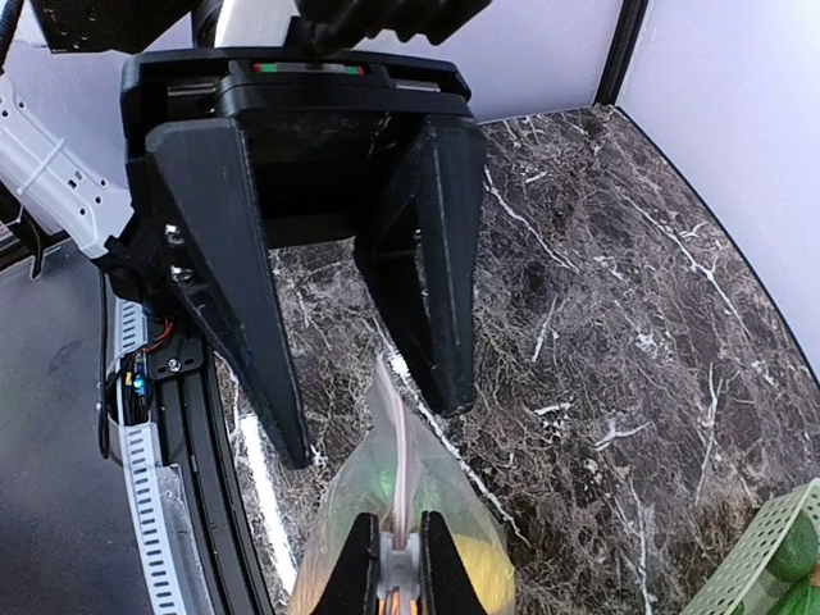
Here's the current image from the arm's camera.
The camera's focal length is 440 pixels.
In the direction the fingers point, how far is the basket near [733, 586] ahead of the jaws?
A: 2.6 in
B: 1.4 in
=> A
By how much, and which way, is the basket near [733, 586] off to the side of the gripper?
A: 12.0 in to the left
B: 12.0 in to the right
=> B
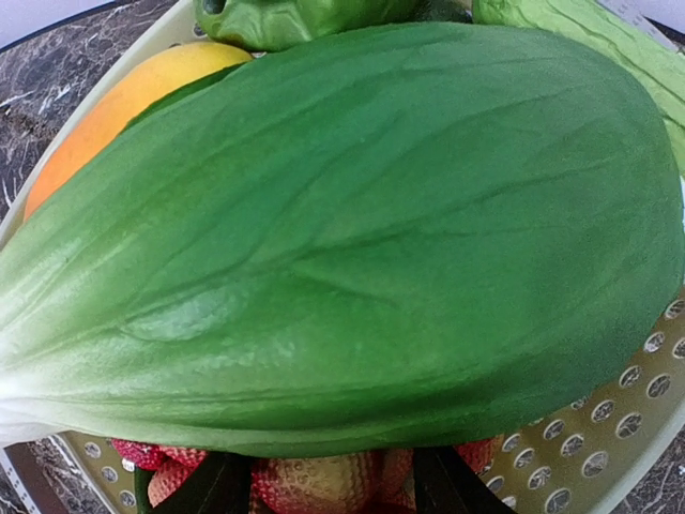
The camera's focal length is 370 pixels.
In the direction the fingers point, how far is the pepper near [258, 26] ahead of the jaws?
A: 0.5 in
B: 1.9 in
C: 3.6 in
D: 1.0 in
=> B
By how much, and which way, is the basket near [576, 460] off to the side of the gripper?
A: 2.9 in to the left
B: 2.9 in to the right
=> B
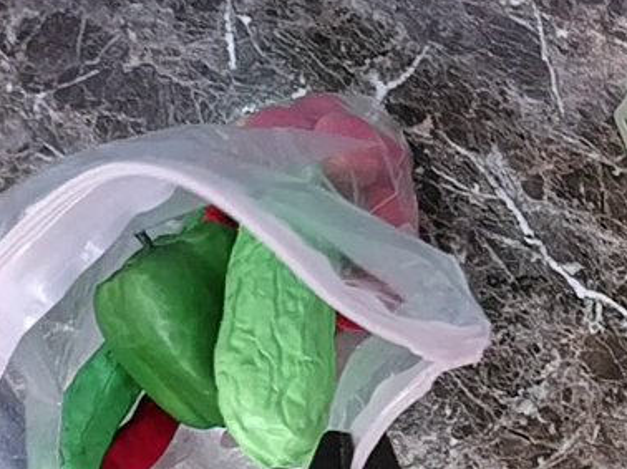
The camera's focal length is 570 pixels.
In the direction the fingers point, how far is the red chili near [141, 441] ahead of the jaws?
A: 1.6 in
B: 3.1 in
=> B
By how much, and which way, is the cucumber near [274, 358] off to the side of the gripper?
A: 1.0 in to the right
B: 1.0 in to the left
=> B
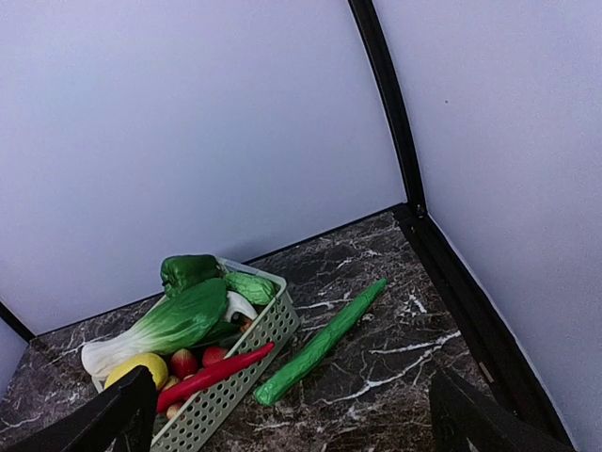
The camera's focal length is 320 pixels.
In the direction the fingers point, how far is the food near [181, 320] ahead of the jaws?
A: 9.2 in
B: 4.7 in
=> A
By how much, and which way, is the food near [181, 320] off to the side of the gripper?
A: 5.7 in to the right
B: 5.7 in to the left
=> B
